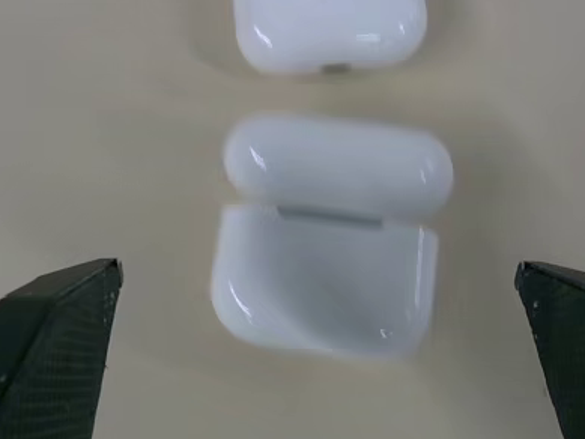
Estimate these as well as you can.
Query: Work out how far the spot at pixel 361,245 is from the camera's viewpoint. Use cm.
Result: 12.1 centimetres
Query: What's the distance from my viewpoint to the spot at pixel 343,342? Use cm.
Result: 11.6 centimetres
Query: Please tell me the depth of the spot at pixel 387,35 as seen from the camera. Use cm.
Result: 13.5 centimetres
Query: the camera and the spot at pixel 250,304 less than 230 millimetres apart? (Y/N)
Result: Y
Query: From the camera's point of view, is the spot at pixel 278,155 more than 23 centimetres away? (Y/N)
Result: N
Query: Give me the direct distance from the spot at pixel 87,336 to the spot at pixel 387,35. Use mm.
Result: 92 millimetres
